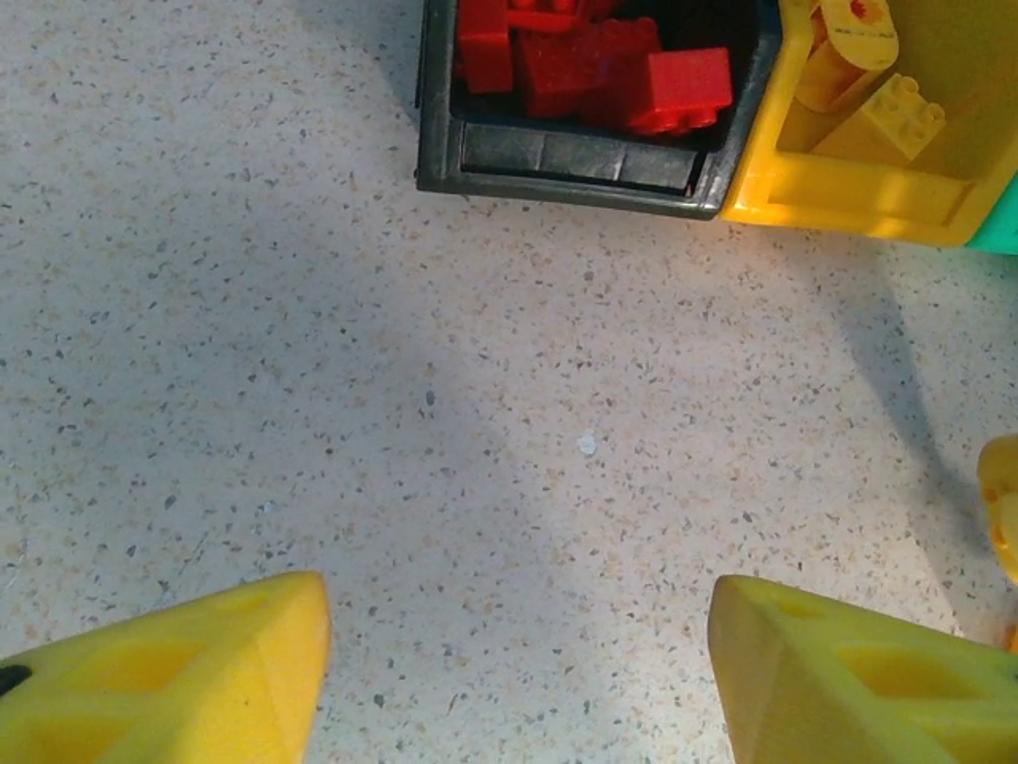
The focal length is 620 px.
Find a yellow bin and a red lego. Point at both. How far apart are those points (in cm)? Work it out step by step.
Yellow bin: pixel (956, 46), depth ≈ 26.9 cm
Red lego: pixel (659, 94), depth ≈ 21.2 cm
Offset across the image ≈ 15.2 cm
Depth offset = 26.9 - 21.2 = 5.7 cm
Total distance = √(offset across the image² + depth offset²) = √(15.2² + 5.7²) = 16.2 cm
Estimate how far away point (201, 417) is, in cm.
21.6
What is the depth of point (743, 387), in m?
0.265
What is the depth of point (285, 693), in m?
0.078
